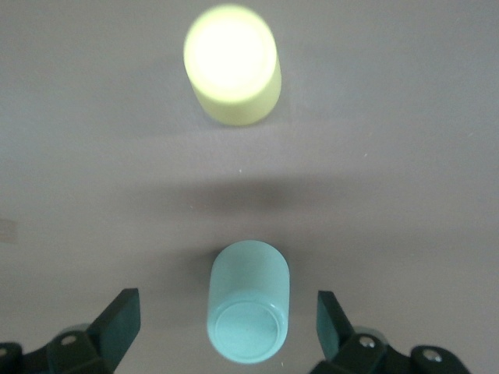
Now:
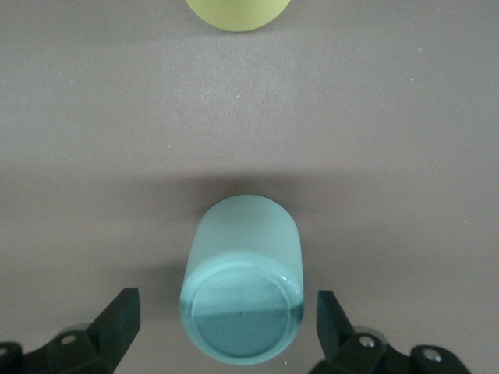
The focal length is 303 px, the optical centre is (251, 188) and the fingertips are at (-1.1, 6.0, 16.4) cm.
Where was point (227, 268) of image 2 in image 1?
[237, 301]
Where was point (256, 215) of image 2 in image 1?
[256, 259]
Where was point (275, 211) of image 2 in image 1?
[270, 253]
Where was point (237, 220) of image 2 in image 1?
[243, 265]
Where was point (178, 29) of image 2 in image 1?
[194, 126]
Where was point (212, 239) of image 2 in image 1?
[225, 280]
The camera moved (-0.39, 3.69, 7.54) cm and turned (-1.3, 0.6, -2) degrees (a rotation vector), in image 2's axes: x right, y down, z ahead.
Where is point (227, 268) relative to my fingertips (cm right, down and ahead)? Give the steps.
Same point in image 1: (237, 301)
Lens distortion: small
With the camera's turn undone = (237, 301) rotated by (1.3, -0.6, 2) degrees = (230, 293)
Parallax in y = 293 − 268 = 25 px
Pixels from centre = 293 − 188 = 105 px
Depth = (focal length × move down − pixels from centre × move ahead) ÷ parallax = (303 × 3.69 − 105 × 7.54) ÷ 25 = (1118.07 − 791.7) ÷ 25 = 326.37 ÷ 25 = 13.1 cm
Right of the camera = (x − centre x) × depth ÷ focal length = (227 − 251) × 13.1 ÷ 303 = -1.0 cm
Down from the camera = (y − centre y) × depth ÷ focal length = (268 − 188) × 13.1 ÷ 303 = 3.5 cm
From the fingertips = (right, down, depth) − fingertips = (-1.0, 3.5, 13.1) − (-1.1, 6.0, 16.4) = (0.1, -2.5, -3.3) cm
Between the fingers? no
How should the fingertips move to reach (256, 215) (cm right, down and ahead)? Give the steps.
Same point in image 1: (256, 259)
Lens distortion: small
With the camera's turn undone = (256, 259) rotated by (1.3, -0.6, 2) degrees = (250, 252)
Parallax in y = 252 − 215 = 37 px
Pixels from centre = 252 − 188 = 64 px
Depth = (focal length × move down − pixels from centre × move ahead) ÷ parallax = (303 × 3.69 − 64 × 7.54) ÷ 37 = (1118.07 − 482.56) ÷ 37 = 635.51 ÷ 37 = 17.2 cm
Right of the camera = (x − centre x) × depth ÷ focal length = (256 − 251) × 17.2 ÷ 303 = 0.3 cm
Down from the camera = (y − centre y) × depth ÷ focal length = (215 − 188) × 17.2 ÷ 303 = 1.5 cm
From the fingertips = (right, down, depth) − fingertips = (0.3, 1.5, 17.2) − (-1.1, 6.0, 16.4) = (1.4, -4.5, 0.8) cm
Between the fingers? no
